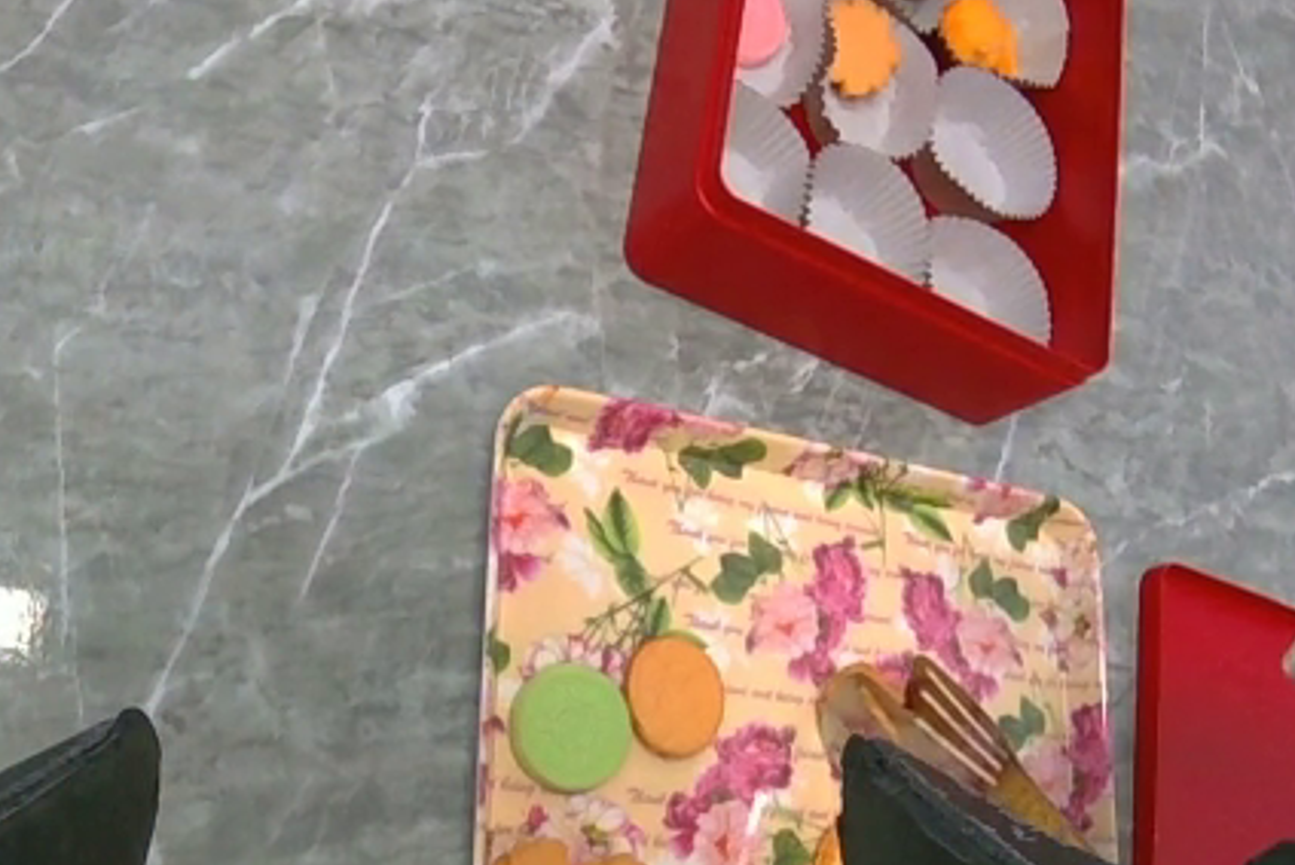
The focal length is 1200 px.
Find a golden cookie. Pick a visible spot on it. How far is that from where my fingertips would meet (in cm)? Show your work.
Where the fingertips would meet: at (494, 755), depth ≈ 14.9 cm
Golden cookie: at (673, 673), depth ≈ 43.4 cm
Ahead = object depth - fingertip depth = 43.4 - 14.9 = 28.5 cm
Right of the fingertips ≈ 5.3 cm
Down from the fingertips ≈ 0.4 cm
Straight-line distance = √(ahead² + right² + down²) = √(28.5² + 5.3² + 0.4²) = 29.0 cm
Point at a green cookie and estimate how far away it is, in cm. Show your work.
Location: (569, 713)
Opposite edges: (571, 664), (571, 793)
Span in the image = 793 - 664 = 129 px
True span ≈ 4.4 cm
Distance from the camera = focal length × true span / span in the image = 1200 × 4.4 / 129 = 40.9 cm
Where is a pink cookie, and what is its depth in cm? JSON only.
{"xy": [768, 32], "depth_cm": 50.5}
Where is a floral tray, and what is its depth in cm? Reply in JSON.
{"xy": [645, 521], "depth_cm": 45.0}
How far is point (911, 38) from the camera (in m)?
0.531
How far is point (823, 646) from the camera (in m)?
0.474
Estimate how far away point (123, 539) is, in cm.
37.1
